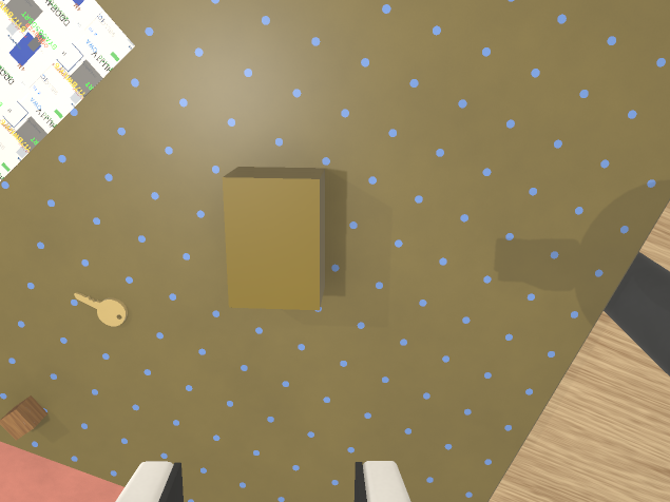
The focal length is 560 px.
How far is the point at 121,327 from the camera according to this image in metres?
0.44

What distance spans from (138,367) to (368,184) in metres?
0.24

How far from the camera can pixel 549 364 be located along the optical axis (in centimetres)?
43.0

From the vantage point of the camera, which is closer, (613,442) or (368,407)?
(368,407)

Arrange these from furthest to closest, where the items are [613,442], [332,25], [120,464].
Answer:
1. [613,442]
2. [120,464]
3. [332,25]

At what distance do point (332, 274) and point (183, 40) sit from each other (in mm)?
192

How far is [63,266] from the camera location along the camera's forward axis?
1.411 feet

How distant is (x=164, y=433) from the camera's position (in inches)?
18.48

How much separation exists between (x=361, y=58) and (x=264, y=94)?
7.0 centimetres

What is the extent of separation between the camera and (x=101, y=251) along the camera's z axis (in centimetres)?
42.5

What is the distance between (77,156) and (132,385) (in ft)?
0.61

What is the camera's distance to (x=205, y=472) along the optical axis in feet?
1.57

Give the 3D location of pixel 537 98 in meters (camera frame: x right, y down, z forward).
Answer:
(0.135, -0.101, 0.374)

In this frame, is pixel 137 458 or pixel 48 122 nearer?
pixel 48 122

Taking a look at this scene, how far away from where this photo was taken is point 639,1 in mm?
354

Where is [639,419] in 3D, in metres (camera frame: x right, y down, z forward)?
(0.740, 0.408, 1.368)

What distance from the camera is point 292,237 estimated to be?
0.36 m
